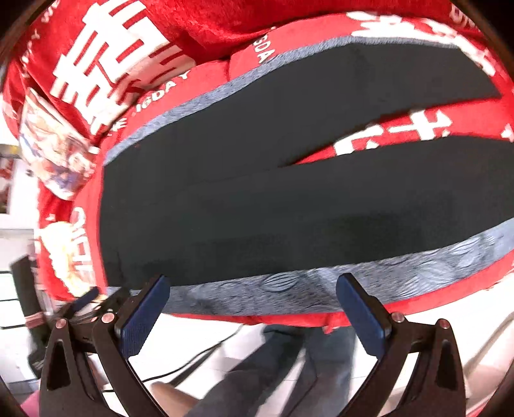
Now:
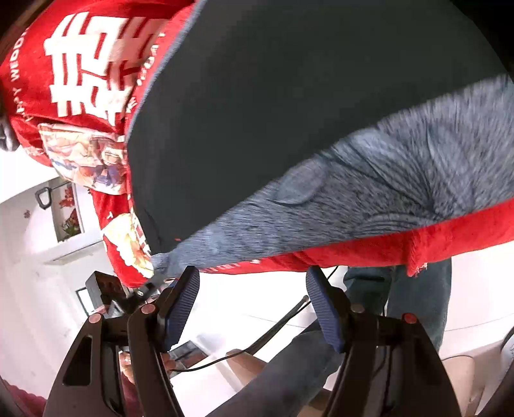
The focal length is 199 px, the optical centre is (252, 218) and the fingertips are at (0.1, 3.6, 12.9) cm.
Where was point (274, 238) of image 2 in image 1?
[251, 306]
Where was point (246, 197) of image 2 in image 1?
[237, 278]
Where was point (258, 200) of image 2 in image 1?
[246, 283]
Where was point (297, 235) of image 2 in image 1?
[269, 307]
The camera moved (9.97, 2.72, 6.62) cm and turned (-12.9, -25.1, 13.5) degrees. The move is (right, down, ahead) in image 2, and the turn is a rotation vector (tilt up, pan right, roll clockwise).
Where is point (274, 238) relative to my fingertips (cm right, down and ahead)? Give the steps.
In image 1: (251, 306)
Lens distortion: small
Without the rotation = (251, 306) rotated by (12.9, 25.1, -13.5) degrees = (357, 250)
Shift in x = 357 - 274 = 83 px
Pixels from centre = 357 - 252 = 105 px
Depth = (focal length * move right - pixels from centre * move ahead) / shift = (199 * 9.97 - 105 * 6.62) / 83 = (1984.03 - 695.1) / 83 = 1288.93 / 83 = 15.5 cm
Right of the camera = (x - centre x) * depth / focal length = (274 - 252) * 15.5 / 199 = 1.7 cm
Down from the camera = (y - centre y) * depth / focal length = (238 - 218) * 15.5 / 199 = 1.6 cm
Offset = (right, down, depth) - fingertips = (1.7, 1.6, 15.5) - (0.1, 3.6, 12.9) = (1.6, -2.0, 2.6) cm
Between the fingers? no
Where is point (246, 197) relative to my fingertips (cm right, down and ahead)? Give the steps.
In image 1: (237, 278)
Lens distortion: small
Without the rotation = (237, 278) rotated by (12.9, 25.1, -13.5) degrees = (336, 225)
Shift in x = 336 - 246 = 90 px
Pixels from centre = 336 - 252 = 84 px
Depth = (focal length * move right - pixels from centre * move ahead) / shift = (199 * 9.97 - 84 * 6.62) / 90 = (1984.03 - 556.08) / 90 = 1427.95 / 90 = 15.9 cm
Right of the camera = (x - centre x) * depth / focal length = (246 - 252) * 15.9 / 199 = -0.5 cm
Down from the camera = (y - centre y) * depth / focal length = (197 - 218) * 15.9 / 199 = -1.7 cm
Offset = (right, down, depth) - fingertips = (-0.5, -1.7, 15.9) - (0.1, 3.6, 12.9) = (-0.6, -5.3, 3.0) cm
Between the fingers? no
